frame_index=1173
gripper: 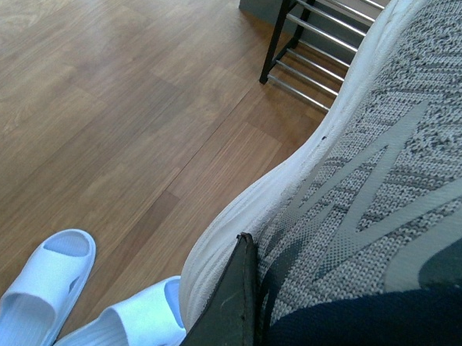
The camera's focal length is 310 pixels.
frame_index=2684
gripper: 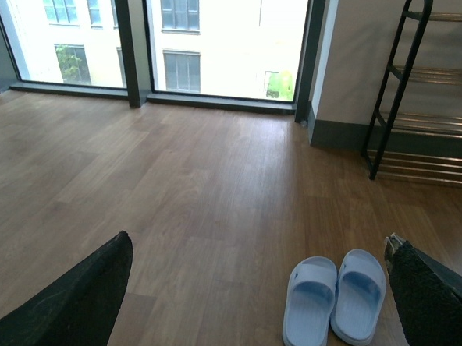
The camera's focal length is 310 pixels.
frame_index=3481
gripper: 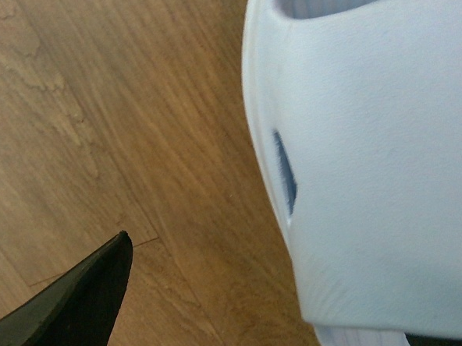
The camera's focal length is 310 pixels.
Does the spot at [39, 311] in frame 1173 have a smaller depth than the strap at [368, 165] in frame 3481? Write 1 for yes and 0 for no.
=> 0
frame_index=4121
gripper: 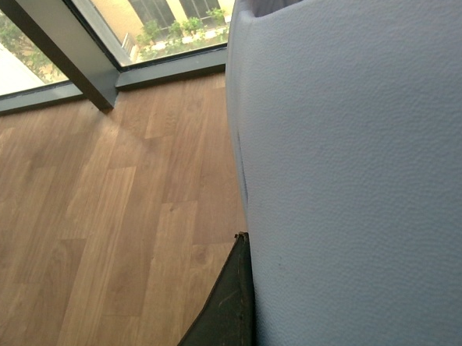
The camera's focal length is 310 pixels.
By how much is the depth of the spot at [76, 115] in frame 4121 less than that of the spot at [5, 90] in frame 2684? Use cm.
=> 66.8
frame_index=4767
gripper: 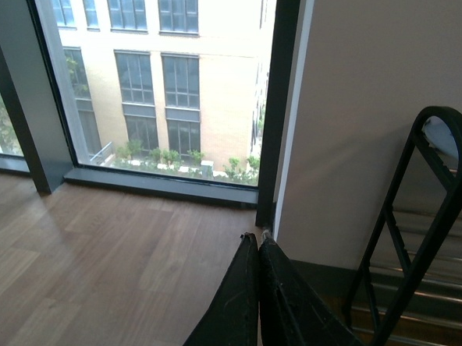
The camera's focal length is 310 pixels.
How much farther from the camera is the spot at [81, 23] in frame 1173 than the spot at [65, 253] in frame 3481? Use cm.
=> 60.4
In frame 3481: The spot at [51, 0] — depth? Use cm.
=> 12.8
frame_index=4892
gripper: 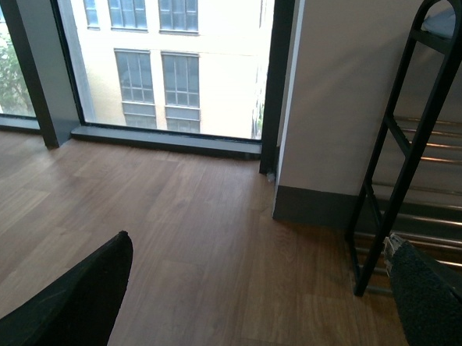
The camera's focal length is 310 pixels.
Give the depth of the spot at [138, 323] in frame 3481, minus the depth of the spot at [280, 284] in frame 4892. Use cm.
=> -51.4
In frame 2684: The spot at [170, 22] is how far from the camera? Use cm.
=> 163.1
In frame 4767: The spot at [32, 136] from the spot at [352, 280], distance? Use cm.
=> 103.1
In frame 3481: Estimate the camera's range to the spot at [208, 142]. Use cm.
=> 13.4
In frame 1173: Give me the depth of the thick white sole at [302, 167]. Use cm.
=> 11.2
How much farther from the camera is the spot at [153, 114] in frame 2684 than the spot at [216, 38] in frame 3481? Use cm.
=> 139.3
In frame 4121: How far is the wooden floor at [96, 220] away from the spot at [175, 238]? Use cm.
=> 26.0
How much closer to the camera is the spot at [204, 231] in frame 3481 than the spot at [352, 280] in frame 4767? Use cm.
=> 60.8
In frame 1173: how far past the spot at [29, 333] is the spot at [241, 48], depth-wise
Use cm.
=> 38.9
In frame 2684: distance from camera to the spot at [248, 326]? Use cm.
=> 61.2
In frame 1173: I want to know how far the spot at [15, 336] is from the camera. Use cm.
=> 41.6
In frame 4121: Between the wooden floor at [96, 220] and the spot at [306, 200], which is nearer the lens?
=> spot at [306, 200]
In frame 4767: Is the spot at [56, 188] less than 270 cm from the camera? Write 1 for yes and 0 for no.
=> 1
